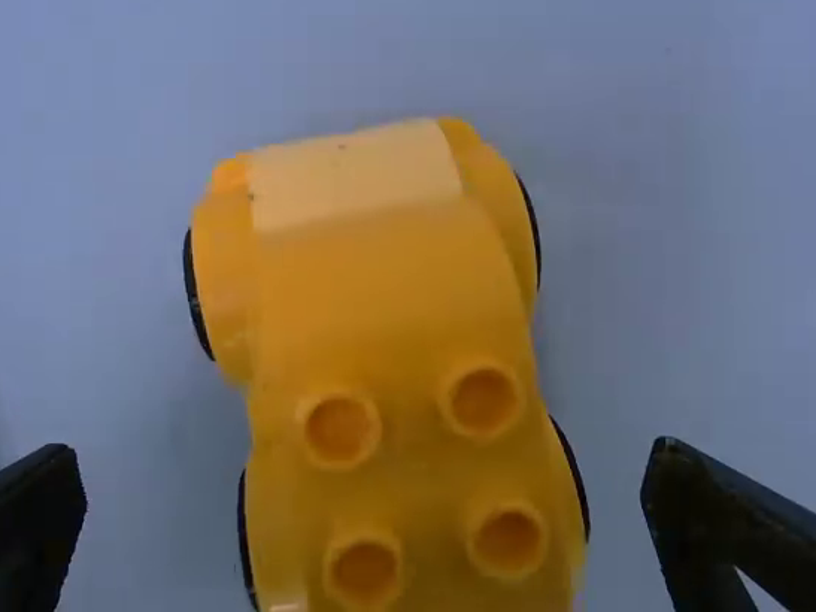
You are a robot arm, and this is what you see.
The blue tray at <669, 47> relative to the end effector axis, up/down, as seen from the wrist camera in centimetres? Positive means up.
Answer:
5.9
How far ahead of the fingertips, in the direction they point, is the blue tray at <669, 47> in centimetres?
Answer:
7.2
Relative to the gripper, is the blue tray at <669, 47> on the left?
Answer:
no
